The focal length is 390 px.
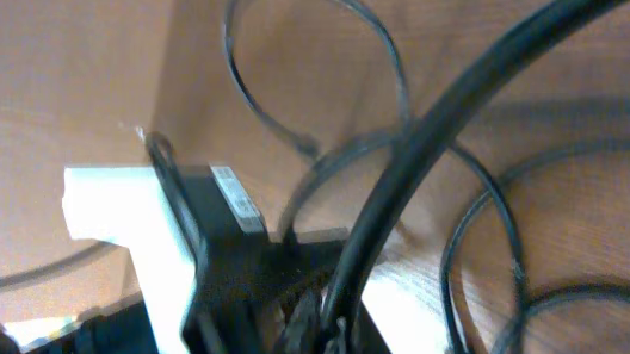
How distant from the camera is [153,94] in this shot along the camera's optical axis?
839mm

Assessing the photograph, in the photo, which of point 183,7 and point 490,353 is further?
point 183,7

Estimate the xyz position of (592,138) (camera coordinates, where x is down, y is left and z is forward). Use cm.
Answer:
(-1.8, -12.9, 17.2)

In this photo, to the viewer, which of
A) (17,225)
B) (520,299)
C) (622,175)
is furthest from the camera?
(17,225)

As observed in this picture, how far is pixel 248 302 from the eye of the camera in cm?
16.7

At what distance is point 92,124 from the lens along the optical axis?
792 millimetres

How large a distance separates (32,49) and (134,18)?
0.184 metres

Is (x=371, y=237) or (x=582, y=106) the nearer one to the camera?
(x=371, y=237)

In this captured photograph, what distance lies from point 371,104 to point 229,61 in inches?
12.11

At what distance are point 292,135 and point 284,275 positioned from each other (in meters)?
0.218

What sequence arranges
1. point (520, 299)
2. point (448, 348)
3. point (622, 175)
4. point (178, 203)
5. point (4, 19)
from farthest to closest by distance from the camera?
1. point (4, 19)
2. point (448, 348)
3. point (520, 299)
4. point (622, 175)
5. point (178, 203)

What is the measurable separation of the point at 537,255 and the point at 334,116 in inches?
7.72

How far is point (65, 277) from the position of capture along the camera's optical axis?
822 millimetres

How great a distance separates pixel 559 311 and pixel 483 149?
0.091m

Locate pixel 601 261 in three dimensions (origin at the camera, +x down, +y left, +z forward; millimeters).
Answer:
(38, -127, 164)

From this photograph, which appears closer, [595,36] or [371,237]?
[371,237]

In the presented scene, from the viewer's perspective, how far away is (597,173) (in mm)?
169

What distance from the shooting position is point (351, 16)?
32.8 cm

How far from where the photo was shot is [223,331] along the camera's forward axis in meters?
0.158

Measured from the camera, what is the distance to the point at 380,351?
0.064m

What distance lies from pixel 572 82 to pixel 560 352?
0.129 meters

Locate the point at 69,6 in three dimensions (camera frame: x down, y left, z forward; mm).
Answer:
(-314, 450, 727)

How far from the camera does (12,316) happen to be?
2.572 ft
